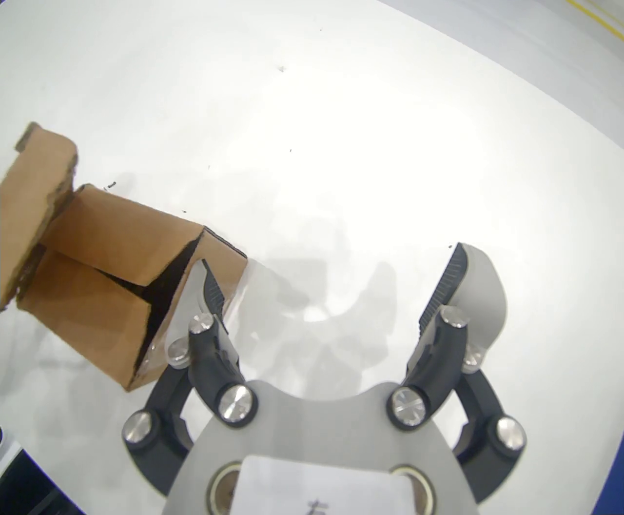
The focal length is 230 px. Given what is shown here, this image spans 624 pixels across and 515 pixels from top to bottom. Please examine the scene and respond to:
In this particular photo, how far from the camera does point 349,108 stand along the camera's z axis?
0.240 meters

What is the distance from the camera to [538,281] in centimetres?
20.4

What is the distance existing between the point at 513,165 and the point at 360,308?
217mm

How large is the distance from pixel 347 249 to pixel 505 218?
155mm

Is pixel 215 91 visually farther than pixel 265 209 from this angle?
Yes

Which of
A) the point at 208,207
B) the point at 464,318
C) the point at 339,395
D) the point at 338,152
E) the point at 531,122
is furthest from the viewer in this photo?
the point at 531,122

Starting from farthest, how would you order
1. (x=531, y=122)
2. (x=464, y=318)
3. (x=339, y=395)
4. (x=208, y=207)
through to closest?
(x=531, y=122) → (x=208, y=207) → (x=339, y=395) → (x=464, y=318)

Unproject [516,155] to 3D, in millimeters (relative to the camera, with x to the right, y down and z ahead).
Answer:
(204, -94, 238)

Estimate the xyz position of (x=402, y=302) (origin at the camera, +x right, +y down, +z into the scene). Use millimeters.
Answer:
(69, 46, 192)

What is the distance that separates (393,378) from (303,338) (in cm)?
7.4

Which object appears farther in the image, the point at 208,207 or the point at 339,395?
the point at 208,207

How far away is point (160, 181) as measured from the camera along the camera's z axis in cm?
20.5

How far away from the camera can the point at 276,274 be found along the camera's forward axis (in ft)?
0.626

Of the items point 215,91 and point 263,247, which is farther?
point 215,91

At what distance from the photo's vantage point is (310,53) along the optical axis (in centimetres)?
25.8

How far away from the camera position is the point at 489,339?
76 mm

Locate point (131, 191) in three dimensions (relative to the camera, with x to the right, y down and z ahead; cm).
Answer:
(-17.0, -4.9, 20.1)

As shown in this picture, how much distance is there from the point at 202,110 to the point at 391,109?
0.639ft

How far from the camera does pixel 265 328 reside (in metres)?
0.179

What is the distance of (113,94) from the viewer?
22.8 centimetres

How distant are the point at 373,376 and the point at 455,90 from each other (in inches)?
12.00

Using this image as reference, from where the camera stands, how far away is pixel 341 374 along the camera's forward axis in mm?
174

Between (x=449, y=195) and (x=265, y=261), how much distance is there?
0.589 feet
